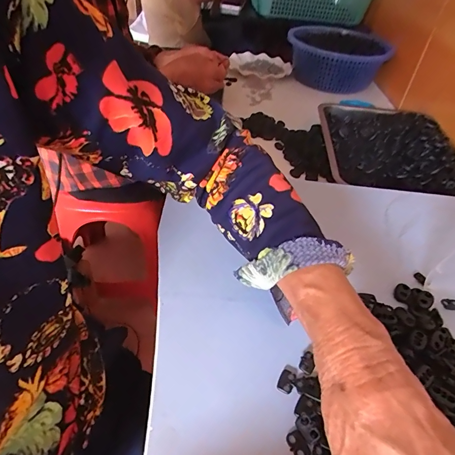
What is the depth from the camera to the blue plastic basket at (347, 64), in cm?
100.0
